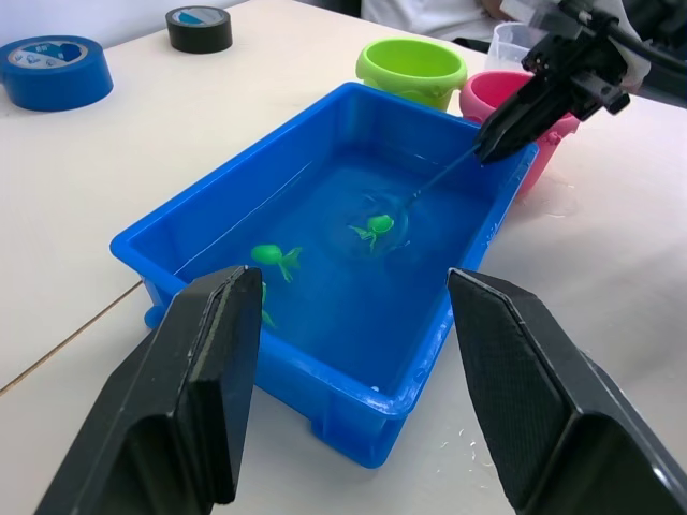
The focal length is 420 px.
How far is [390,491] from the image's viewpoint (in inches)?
8.23

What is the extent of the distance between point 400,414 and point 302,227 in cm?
18.8

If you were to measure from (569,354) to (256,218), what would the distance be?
28.7 cm

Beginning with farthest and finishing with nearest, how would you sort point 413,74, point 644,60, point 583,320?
1. point 413,74
2. point 583,320
3. point 644,60

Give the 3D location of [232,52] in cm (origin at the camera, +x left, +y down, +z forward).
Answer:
(16.2, -30.4, 61.2)

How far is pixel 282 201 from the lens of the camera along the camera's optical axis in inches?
13.71

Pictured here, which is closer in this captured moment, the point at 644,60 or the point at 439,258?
the point at 644,60

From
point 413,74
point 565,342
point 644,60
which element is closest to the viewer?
point 565,342

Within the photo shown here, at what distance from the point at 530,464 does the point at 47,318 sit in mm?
299

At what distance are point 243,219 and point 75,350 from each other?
137mm

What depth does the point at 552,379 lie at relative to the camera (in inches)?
2.39

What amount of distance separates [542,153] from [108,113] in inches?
17.80

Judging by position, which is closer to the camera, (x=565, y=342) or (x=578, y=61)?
(x=565, y=342)

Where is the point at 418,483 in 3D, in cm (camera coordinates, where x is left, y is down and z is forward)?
(-3.8, 11.3, 21.2)

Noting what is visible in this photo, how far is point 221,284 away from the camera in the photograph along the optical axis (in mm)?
77

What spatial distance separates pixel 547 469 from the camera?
2.40 inches

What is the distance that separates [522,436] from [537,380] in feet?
0.035

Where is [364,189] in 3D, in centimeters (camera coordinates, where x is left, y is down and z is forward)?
(-1.9, -6.2, 37.6)

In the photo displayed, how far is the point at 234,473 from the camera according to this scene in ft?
0.226

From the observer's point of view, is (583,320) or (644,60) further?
(583,320)

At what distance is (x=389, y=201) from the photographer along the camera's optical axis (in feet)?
1.200

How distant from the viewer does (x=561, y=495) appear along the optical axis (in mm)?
61

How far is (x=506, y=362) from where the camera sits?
0.235ft
